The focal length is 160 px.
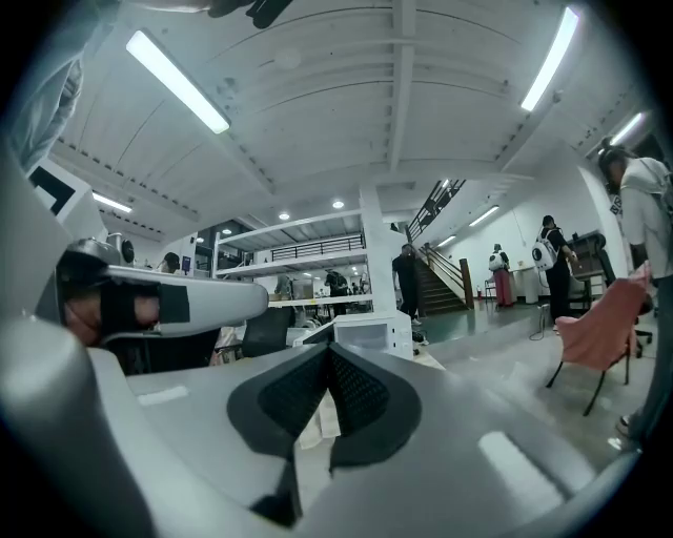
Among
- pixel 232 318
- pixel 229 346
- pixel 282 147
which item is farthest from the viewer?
pixel 282 147

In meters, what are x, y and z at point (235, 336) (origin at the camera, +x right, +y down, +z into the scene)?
(-1.072, 0.754, 1.469)

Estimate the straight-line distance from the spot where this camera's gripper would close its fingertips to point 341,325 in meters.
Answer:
0.775

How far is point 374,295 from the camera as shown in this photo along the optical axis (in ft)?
4.444

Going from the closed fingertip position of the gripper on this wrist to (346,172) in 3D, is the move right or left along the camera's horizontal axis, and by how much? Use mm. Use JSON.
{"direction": "right", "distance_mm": 179}

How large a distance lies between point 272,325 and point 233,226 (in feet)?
15.097

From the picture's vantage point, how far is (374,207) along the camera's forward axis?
1.937 meters

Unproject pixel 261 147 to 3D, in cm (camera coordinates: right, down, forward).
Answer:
(-91.2, -148.3, 160.1)

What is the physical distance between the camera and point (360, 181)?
2068 millimetres

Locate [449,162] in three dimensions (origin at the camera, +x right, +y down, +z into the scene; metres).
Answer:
(1.762, -1.608, 1.869)

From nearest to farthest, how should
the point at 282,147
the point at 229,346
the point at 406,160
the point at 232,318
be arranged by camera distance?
the point at 232,318 < the point at 229,346 < the point at 282,147 < the point at 406,160

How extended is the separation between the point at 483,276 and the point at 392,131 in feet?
13.522

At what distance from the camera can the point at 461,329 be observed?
2090mm

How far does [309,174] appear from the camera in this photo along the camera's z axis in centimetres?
223.4

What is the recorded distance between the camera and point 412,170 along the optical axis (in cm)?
195.5

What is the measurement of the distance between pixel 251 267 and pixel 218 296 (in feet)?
5.905

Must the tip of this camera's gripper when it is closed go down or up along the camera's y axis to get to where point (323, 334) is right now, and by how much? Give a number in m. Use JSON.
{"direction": "down", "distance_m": 0.251}

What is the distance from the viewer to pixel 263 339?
3.983 feet

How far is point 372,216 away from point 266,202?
5.766 feet

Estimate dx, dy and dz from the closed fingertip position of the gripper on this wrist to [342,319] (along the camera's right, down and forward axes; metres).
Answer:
(0.050, 0.254, 0.785)

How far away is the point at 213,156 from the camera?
150.7 cm

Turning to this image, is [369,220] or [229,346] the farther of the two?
[369,220]

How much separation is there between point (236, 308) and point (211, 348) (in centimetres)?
4.9

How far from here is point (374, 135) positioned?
62.69 inches

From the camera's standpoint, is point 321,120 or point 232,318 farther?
point 321,120

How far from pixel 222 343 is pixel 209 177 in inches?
90.83

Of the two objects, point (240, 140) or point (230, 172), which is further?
point (230, 172)
